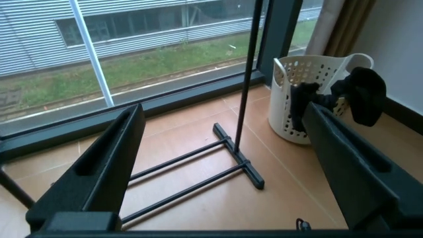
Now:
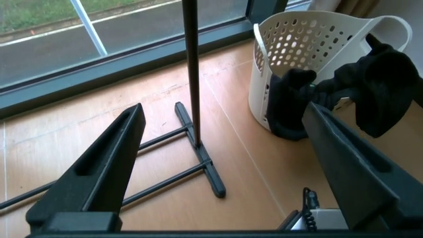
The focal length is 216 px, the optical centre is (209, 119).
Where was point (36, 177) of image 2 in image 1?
out of view
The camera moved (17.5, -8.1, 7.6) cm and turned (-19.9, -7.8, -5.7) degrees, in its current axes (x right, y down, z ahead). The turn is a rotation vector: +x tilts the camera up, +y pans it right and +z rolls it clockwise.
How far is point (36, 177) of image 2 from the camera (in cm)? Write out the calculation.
In image 1: out of view, so can't triangulate
Depth by eye ≈ 67.9 cm
